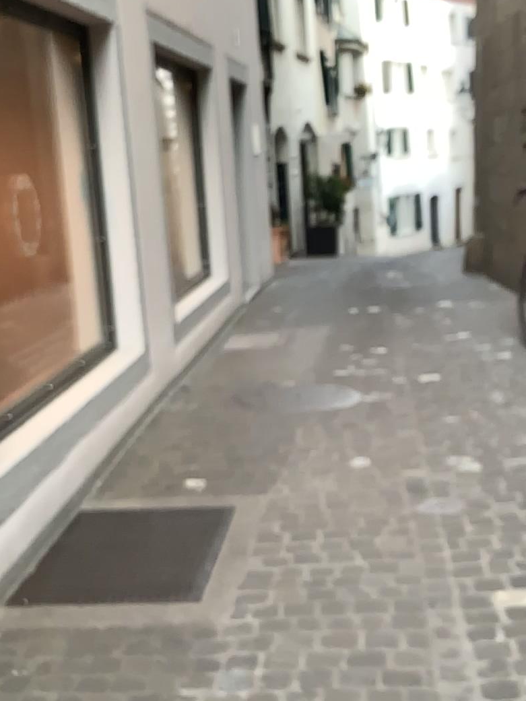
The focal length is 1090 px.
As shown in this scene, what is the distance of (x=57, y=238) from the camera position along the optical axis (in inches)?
194

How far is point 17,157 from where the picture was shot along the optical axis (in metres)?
4.46

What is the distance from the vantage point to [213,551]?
153 inches

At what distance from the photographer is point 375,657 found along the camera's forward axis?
9.85 ft

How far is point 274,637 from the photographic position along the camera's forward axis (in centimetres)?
318

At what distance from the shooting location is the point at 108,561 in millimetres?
3866

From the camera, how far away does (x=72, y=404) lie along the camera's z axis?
4.82 metres

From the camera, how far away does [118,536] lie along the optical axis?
4.11 meters
